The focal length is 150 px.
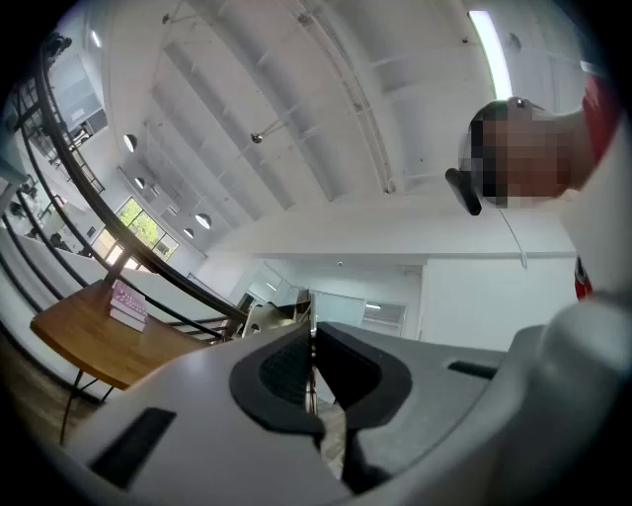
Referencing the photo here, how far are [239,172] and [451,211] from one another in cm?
466.8

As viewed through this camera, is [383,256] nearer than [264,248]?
Yes

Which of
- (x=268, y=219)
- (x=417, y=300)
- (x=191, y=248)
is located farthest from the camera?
(x=191, y=248)

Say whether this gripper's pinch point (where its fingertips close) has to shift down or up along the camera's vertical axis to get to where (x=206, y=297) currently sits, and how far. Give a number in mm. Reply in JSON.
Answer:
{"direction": "down", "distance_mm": 260}

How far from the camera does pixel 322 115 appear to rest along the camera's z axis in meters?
1.899

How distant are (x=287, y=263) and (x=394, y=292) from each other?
10.788ft

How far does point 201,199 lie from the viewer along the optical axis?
4694mm

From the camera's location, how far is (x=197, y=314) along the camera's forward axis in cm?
183.4

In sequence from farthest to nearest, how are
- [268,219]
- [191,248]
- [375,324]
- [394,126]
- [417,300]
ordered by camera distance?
[191,248] → [268,219] → [375,324] → [417,300] → [394,126]

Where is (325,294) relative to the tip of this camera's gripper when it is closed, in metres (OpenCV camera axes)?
(0.268, 1.159, 4.047)

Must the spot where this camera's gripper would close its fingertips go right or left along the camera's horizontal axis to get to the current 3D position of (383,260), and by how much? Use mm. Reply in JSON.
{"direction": "right", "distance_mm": 840}

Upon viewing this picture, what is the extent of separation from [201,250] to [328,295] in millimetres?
6248

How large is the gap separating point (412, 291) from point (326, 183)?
3087mm

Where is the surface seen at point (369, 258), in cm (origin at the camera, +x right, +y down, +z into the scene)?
(69.7, 8.7, 185.4)

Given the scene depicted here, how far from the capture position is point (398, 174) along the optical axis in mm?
1988

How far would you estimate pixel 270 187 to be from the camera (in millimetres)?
3578

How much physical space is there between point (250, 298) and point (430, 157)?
385.5cm

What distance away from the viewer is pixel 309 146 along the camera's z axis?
2469mm

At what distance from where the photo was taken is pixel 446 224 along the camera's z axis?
1.428 metres

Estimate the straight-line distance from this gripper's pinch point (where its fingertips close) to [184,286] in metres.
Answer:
1.060

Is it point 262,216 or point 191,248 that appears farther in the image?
point 191,248

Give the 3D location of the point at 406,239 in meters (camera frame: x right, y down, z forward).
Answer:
(1.078, -0.144, 1.612)

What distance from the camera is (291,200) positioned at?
3.892 m

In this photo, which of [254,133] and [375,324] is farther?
[375,324]

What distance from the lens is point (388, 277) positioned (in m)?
3.556

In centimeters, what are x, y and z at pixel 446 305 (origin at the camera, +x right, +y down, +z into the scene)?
(119.8, 49.6, 105.8)

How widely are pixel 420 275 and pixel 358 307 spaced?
1.699 meters
